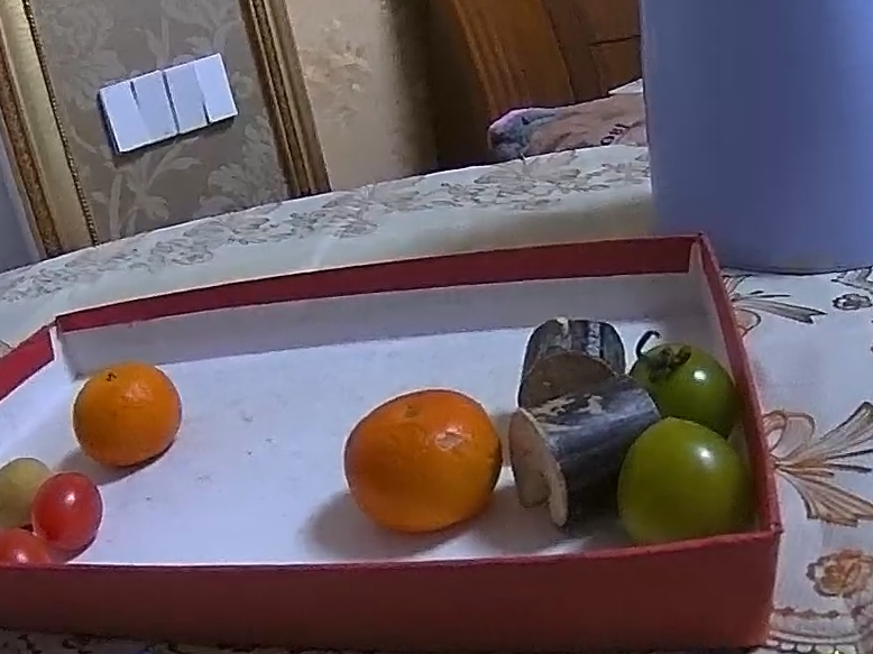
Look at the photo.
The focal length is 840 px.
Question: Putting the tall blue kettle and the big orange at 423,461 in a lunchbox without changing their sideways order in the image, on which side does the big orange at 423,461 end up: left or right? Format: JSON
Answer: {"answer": "left"}

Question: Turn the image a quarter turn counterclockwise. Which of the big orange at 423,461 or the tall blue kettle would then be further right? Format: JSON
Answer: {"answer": "the big orange"}

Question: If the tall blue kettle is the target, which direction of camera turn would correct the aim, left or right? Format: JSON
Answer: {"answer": "right"}

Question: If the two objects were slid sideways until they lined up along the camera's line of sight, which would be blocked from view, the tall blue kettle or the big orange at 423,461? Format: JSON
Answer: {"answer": "the tall blue kettle"}

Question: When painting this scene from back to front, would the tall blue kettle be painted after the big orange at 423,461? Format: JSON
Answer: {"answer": "no"}

